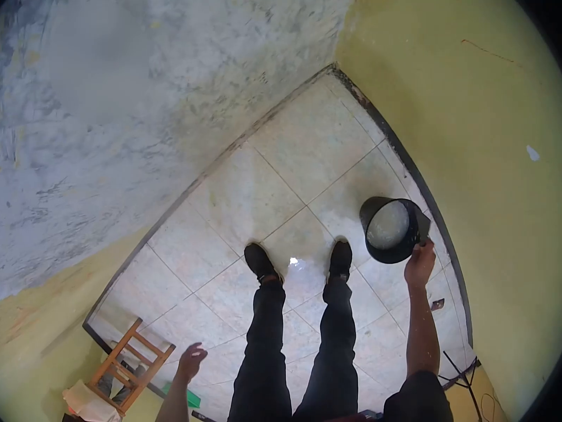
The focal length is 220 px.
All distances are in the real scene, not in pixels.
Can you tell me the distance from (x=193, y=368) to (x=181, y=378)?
0.162ft

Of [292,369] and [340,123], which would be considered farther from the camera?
[292,369]

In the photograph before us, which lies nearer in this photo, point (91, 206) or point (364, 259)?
point (91, 206)

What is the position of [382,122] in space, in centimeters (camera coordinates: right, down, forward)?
(41.0, -34.7, 74.1)

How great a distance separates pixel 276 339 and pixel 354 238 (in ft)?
1.736

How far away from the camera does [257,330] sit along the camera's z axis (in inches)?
26.74

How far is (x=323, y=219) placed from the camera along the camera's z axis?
0.910 m

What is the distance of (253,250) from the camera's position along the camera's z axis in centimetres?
93.7

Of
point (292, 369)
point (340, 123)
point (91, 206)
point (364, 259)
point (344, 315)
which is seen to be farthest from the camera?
point (292, 369)

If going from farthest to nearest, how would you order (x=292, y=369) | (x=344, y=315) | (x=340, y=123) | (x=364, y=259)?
1. (x=292, y=369)
2. (x=364, y=259)
3. (x=340, y=123)
4. (x=344, y=315)

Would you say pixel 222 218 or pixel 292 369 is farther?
pixel 292 369

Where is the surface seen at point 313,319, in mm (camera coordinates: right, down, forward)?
(184, 578, 1051)

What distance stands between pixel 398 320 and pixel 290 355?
2.286 ft

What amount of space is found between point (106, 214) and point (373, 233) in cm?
83.7

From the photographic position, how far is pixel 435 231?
0.866 meters

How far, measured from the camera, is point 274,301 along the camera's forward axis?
798 millimetres

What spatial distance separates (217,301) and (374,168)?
1.038 metres

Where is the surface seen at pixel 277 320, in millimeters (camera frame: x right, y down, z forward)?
(-8, 407, 728)

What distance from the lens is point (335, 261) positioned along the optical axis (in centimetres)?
85.9

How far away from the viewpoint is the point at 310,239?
3.089ft

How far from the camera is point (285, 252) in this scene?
37.95 inches

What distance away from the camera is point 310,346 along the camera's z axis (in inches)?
43.92

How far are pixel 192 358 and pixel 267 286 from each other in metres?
0.429
